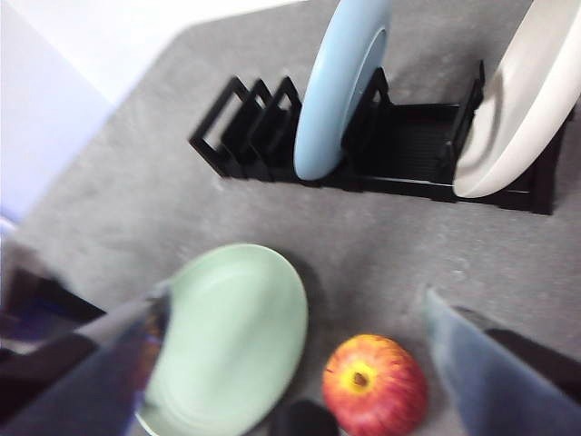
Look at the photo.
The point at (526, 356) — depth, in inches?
Somewhere near 3.5 in.
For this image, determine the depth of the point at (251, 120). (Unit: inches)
Roughly 20.9 in from the viewpoint.
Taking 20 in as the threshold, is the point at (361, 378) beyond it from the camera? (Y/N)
N
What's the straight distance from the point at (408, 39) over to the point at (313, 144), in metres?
About 0.306 m, straight-line.
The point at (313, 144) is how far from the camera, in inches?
It's roughly 13.6 in from the lens.
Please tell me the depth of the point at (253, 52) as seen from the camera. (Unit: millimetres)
The depth is 733 mm.
